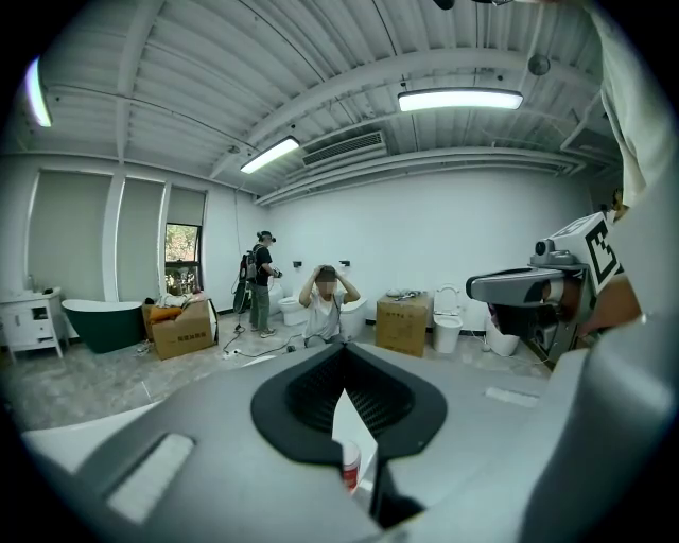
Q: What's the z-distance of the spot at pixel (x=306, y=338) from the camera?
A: ~1.36 meters
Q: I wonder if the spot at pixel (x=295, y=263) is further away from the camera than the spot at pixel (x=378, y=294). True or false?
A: true
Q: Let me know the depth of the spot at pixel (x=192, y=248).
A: ~2.32 meters
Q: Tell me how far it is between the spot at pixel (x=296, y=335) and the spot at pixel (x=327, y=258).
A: ~1.41 meters
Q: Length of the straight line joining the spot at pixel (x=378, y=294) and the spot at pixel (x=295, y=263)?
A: ~1.72 meters
